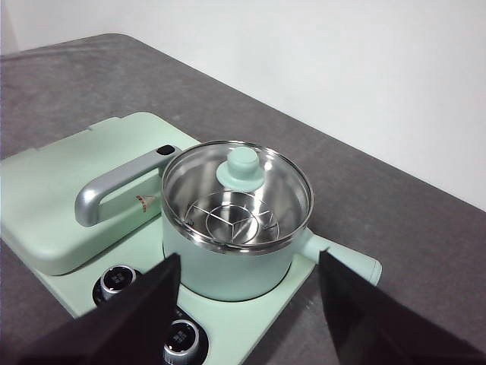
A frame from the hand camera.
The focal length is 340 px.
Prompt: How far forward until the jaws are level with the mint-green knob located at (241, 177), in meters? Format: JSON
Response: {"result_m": 0.202}

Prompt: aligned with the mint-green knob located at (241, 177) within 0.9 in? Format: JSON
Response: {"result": false}

